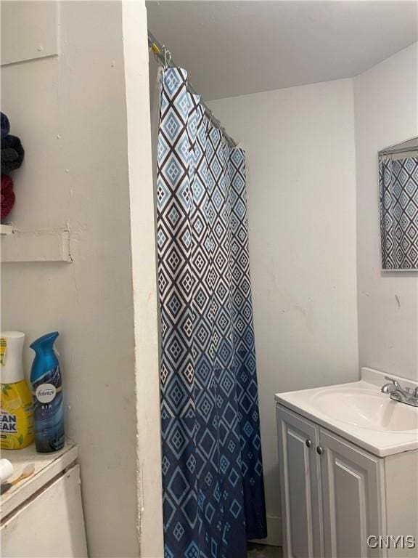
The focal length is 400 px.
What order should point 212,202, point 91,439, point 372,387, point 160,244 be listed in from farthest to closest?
point 372,387 > point 212,202 > point 160,244 > point 91,439

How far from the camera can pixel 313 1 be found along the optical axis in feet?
4.52

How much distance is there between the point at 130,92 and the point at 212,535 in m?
1.37

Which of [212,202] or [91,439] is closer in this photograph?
[91,439]

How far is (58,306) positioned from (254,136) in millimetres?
1599

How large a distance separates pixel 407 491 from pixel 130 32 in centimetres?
145

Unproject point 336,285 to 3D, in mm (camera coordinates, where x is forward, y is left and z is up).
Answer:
(2008, -644, -31)

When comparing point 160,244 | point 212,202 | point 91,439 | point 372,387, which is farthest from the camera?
point 372,387

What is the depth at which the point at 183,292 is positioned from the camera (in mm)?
1202

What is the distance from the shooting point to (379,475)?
3.94ft

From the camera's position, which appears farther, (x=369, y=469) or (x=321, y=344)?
(x=321, y=344)

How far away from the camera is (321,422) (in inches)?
56.5

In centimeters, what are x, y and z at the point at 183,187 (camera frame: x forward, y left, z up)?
(119, 8, 27)

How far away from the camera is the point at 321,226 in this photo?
2012 mm

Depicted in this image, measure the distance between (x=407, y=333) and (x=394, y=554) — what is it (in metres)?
0.85

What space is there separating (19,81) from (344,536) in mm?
1648

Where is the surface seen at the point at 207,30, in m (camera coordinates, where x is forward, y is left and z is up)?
(1.49, 0.00, 0.93)

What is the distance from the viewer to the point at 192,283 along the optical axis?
1.24 meters

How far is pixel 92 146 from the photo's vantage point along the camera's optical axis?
0.79 metres

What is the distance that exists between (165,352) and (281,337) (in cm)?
103

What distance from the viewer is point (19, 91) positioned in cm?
82

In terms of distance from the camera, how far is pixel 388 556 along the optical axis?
120 centimetres
